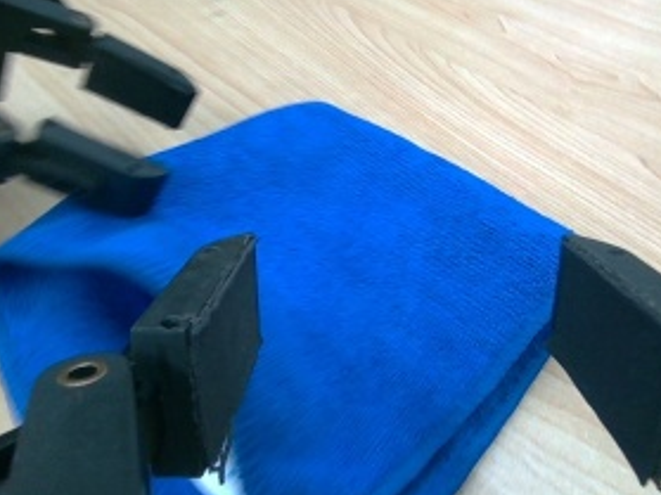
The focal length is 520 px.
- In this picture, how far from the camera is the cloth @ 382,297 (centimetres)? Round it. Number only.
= 17
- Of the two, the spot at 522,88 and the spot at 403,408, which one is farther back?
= spot at 522,88
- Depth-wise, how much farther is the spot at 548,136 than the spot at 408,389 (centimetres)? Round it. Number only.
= 9
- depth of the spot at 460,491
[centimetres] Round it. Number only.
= 15
